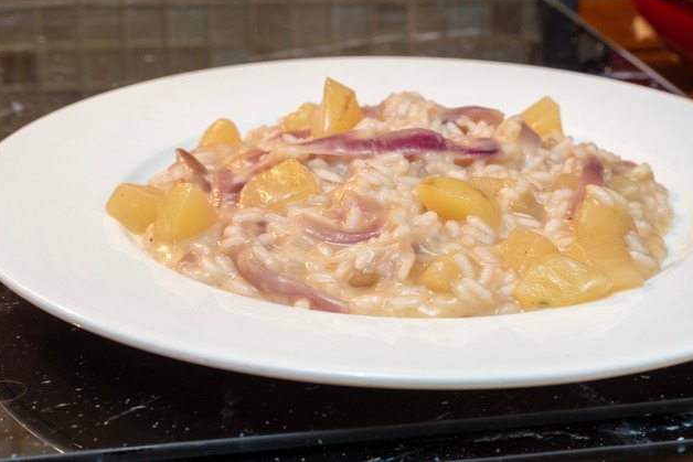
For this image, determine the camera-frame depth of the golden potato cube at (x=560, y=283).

roughly 449 mm

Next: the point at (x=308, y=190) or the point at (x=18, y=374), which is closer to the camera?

the point at (x=18, y=374)

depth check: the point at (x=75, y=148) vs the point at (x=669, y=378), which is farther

the point at (x=75, y=148)

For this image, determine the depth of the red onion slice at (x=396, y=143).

roughly 522 mm

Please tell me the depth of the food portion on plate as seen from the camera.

roughly 490 mm

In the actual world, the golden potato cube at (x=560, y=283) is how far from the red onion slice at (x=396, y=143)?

roughly 98 mm

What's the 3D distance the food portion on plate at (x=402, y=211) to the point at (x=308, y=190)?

roughly 33 mm

